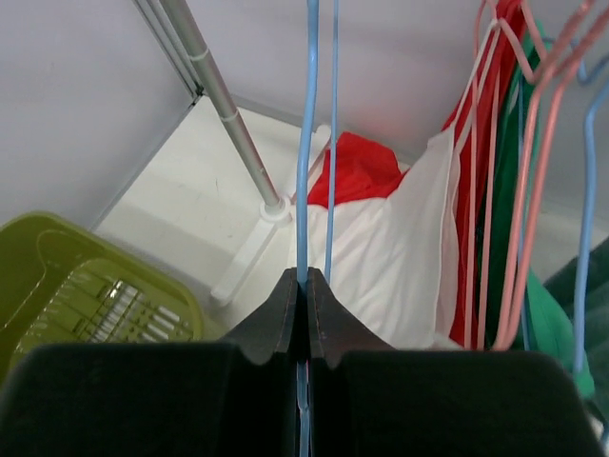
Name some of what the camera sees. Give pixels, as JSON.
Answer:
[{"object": "blue hanger", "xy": [305, 143]}]

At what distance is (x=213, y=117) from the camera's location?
784mm

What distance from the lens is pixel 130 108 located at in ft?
2.45

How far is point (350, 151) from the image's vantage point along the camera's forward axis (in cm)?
64.4

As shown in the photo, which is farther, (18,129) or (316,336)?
(18,129)

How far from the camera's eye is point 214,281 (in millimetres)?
618

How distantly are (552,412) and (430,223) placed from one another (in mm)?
370

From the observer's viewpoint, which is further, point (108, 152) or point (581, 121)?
point (108, 152)

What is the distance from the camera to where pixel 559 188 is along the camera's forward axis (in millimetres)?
552

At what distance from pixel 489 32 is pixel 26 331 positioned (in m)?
0.77

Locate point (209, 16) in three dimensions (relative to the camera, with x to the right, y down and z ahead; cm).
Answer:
(-16.5, -37.4, 63.5)

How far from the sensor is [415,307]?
0.38 m

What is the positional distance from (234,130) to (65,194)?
456 millimetres

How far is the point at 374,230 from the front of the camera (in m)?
0.53

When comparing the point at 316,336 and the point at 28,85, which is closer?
the point at 316,336

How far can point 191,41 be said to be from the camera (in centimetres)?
32.7

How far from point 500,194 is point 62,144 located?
27.61 inches

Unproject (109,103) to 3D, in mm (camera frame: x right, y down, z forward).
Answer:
(-373, -248, 702)
